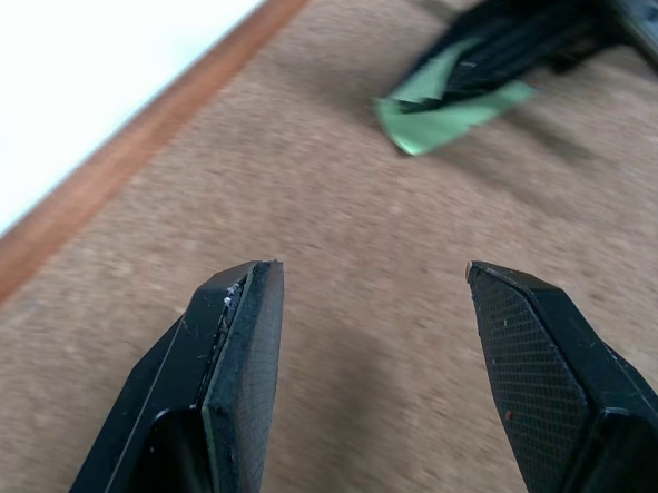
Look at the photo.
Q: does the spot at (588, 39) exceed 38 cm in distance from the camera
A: No
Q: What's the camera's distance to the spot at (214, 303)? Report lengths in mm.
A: Looks like 74 mm.
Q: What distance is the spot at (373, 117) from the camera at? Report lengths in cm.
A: The spot at (373, 117) sits about 18.8 cm away.
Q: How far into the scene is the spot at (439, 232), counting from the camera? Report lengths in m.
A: 0.159 m from the camera.
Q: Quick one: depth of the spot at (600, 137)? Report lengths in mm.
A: 187 mm from the camera.
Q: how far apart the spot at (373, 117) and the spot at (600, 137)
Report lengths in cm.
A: My estimate is 9.9 cm.
